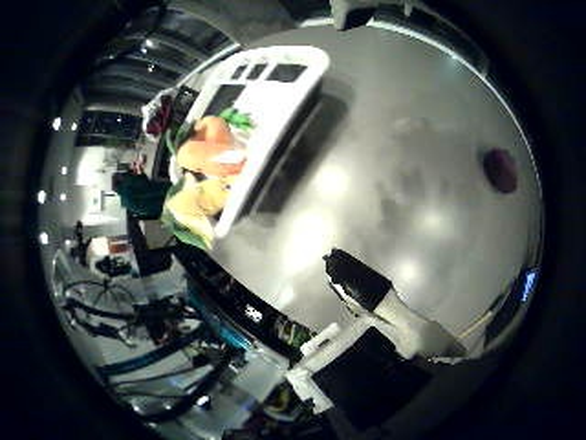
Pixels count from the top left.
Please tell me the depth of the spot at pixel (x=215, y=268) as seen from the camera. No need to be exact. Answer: 47cm
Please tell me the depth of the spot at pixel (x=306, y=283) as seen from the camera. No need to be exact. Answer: 28cm
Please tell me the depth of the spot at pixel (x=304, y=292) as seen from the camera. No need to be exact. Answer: 28cm
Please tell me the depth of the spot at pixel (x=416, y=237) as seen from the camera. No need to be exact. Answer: 19cm
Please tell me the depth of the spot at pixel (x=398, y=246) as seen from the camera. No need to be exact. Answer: 20cm
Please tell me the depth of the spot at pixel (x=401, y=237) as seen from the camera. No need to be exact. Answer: 20cm
